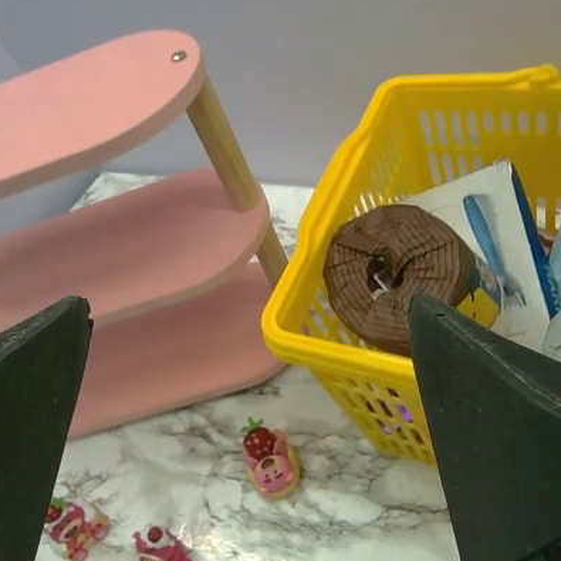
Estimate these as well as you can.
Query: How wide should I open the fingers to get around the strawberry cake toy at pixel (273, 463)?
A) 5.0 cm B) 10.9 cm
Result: A)
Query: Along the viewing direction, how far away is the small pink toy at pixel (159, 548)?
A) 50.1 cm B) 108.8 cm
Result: A)
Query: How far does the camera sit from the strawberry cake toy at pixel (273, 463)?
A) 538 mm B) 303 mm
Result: A)
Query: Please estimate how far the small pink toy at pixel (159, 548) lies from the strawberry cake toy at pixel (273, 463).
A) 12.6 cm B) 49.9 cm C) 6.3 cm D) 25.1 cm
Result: A)
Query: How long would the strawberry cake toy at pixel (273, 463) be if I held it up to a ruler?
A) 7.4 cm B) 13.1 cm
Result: A)
